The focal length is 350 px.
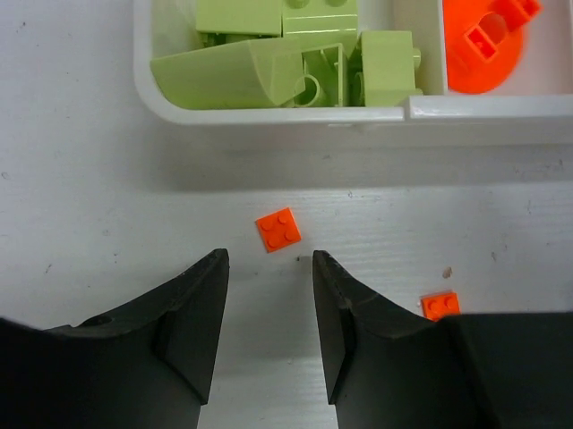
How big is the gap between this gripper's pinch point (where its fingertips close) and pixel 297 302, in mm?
26

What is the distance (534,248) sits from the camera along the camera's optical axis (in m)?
0.17

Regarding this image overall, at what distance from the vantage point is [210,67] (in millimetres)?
95

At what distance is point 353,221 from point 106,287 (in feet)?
0.37

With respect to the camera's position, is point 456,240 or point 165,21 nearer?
point 165,21

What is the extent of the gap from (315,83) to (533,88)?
11.5cm

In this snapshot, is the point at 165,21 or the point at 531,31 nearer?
the point at 165,21

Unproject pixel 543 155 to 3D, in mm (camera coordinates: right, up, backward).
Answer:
(126, 31, -171)

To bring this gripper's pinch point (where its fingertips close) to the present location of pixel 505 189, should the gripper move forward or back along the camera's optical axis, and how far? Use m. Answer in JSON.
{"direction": "forward", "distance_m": 0.019}

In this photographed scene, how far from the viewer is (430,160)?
6.55 inches

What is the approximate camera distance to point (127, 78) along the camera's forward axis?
157 mm

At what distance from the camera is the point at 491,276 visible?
0.17m

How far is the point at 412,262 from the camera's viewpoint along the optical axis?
164 mm

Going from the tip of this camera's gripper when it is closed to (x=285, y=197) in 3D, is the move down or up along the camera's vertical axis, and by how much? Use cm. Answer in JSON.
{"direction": "up", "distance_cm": 2.7}

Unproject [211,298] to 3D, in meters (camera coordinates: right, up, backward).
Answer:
(-0.026, -0.026, -0.117)

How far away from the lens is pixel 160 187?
156 millimetres

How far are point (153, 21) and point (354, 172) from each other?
0.329 feet

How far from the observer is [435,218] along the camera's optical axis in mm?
166

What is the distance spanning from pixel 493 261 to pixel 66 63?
218 millimetres

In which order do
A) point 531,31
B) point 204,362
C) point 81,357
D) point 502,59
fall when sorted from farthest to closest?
point 531,31, point 502,59, point 204,362, point 81,357

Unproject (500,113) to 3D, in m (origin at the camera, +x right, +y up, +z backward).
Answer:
(0.063, 0.032, -0.104)

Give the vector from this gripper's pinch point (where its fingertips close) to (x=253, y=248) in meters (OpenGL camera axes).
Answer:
(-0.010, 0.003, -0.009)

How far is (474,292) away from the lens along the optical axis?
0.17 meters

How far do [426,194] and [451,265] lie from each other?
3.6cm

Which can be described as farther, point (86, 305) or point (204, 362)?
point (86, 305)

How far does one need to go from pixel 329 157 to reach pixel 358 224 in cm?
3.4

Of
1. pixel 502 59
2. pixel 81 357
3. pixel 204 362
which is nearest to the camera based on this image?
pixel 81 357
